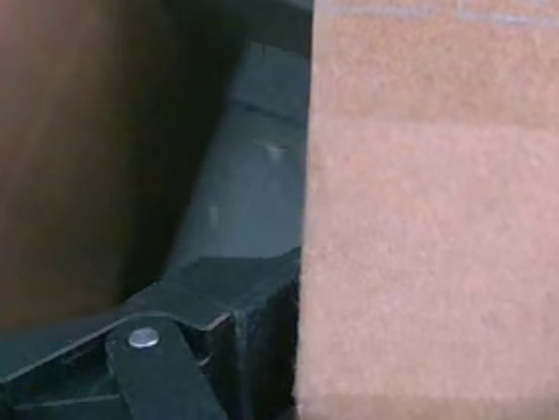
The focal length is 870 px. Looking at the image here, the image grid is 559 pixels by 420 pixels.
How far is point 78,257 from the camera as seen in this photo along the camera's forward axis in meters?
0.506

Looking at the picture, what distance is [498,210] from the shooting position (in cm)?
11.5

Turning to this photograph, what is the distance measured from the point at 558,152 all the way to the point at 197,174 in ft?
1.511

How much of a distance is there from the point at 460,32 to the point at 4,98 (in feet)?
1.032

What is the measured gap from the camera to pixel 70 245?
19.51 inches

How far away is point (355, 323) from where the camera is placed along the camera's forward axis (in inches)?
4.60

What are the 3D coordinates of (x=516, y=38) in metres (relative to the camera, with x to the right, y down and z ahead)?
(0.033, -0.024, 0.116)

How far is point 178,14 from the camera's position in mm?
505

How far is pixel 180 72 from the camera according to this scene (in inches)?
20.98

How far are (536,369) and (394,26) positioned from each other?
0.165ft

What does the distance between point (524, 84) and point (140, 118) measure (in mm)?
412

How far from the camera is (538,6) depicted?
115 millimetres

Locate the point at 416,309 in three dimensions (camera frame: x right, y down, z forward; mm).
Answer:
(19, 13, 116)

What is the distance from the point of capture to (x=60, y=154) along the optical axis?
0.451 m

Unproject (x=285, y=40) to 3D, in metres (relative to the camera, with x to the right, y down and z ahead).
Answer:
(0.005, -0.101, 0.521)

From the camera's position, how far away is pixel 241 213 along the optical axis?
0.540m

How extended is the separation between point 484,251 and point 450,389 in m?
0.019

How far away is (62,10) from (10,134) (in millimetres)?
60
